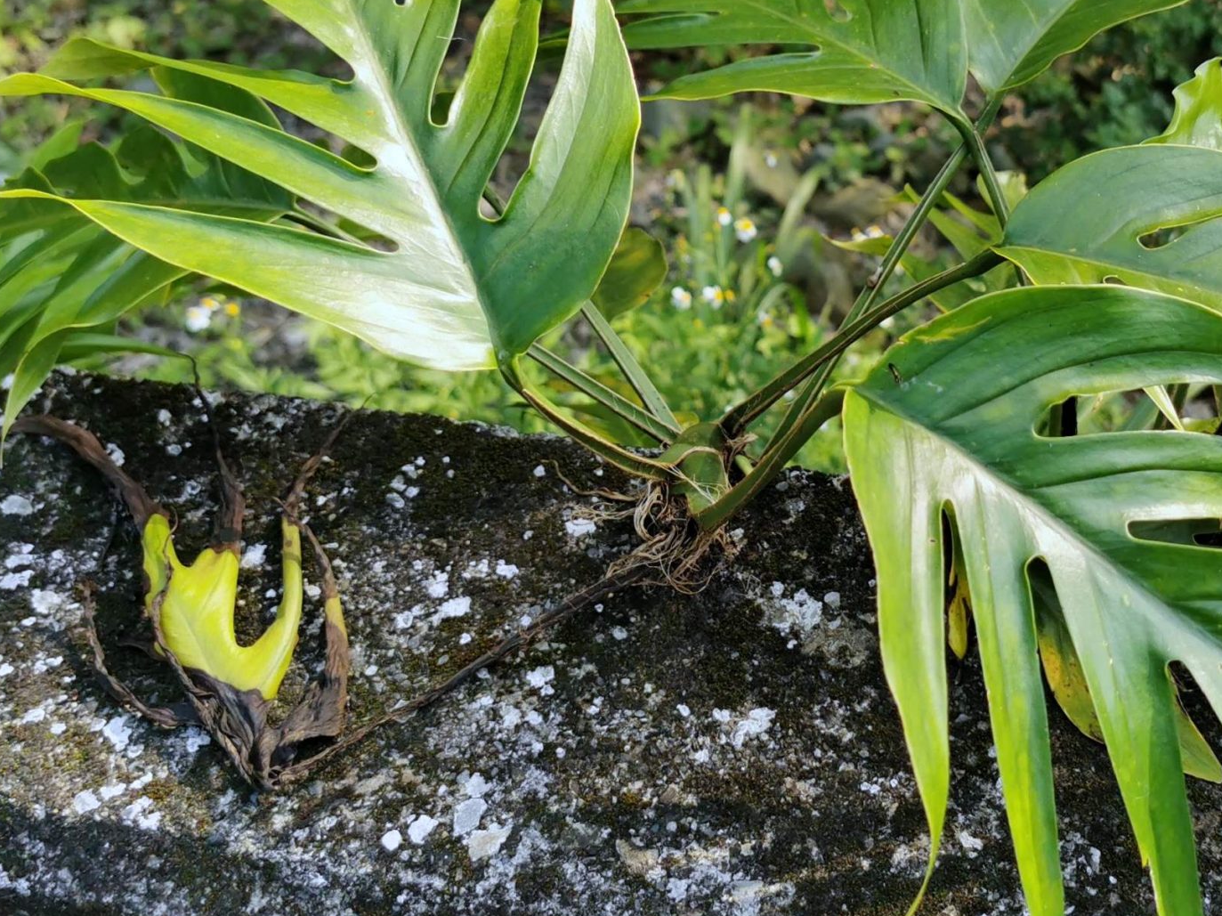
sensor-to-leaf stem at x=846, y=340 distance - 116.4 centimetres
